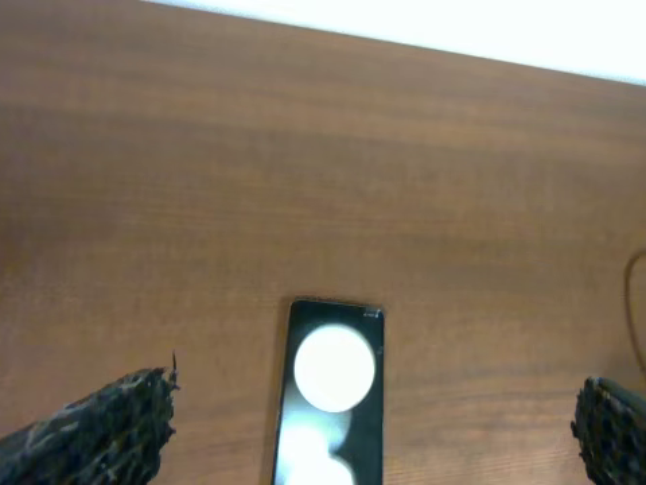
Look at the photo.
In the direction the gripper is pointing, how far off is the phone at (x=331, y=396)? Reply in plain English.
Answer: Along where the gripper points, the separation between its tips and the phone at (x=331, y=396) is 0.150 m.
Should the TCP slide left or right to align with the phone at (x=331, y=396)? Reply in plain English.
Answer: Relative to the gripper, the phone at (x=331, y=396) is on the left.
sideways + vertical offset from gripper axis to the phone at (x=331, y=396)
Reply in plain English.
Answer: The sideways and vertical offset from the gripper's axis to the phone at (x=331, y=396) is 0.033 m to the left and 0.151 m down.
